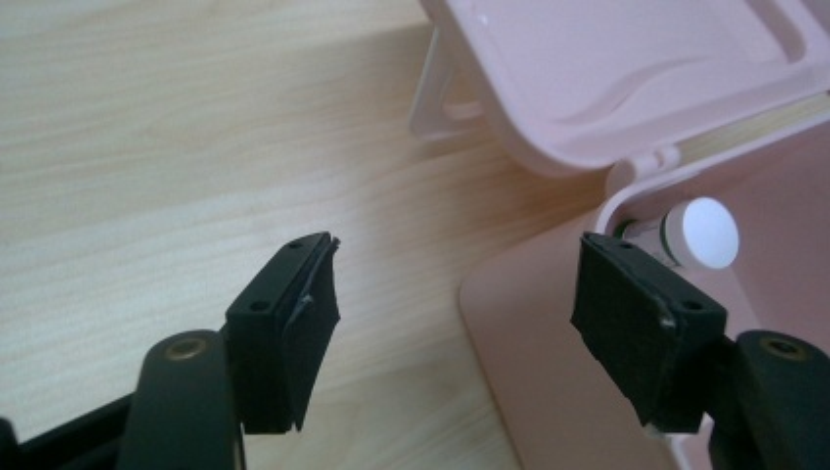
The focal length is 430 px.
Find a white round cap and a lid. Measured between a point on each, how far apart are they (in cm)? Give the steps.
White round cap: at (701, 228), depth ≈ 22.8 cm
Lid: at (605, 77), depth ≈ 18.2 cm
Offset across the image ≈ 9.7 cm
Depth offset = 22.8 − 18.2 = 4.6 cm
Total distance = √(offset across the image² + depth offset²) = √(9.7² + 4.6²) = 10.7 cm
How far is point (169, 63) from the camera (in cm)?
22.7
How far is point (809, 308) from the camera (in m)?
0.269
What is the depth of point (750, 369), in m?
0.060
